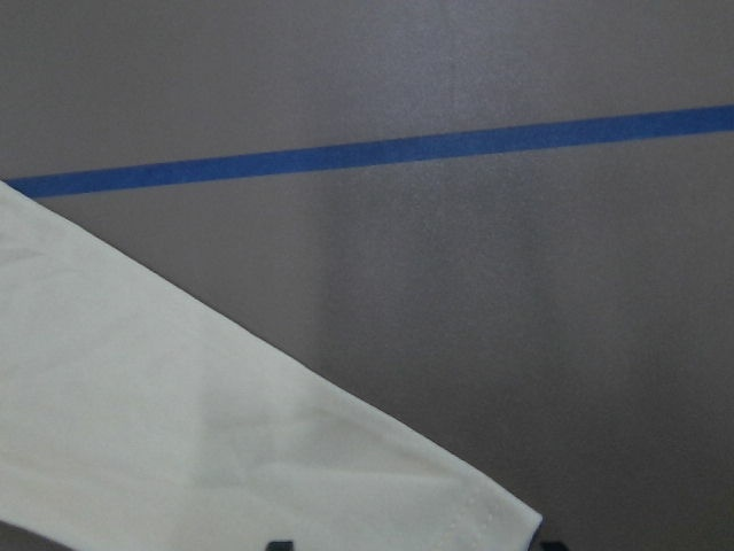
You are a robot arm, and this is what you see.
Estimate how far from the lens the point at 649,483 is. In mm, please. Roughly is fine.
157 mm
What depth would a depth sensor at the camera report for the point at 671,472? In mm, please. Roughly is fine.
157 mm
How far is the point at 270,185 from me, looking through this camera? In mm, please. Roughly is fine.
205 mm
Pick the farther one: the point at 561,374 or the point at 240,286.
the point at 240,286
What is the depth value of the point at 106,290? In mm, please. Roughly is fine.
202 mm
the point at 523,401 further than 100 mm from cam
Yes or no?
yes
How far is the point at 561,374 away from the point at 523,401? In mm, please. Roughly is fine.
15 mm
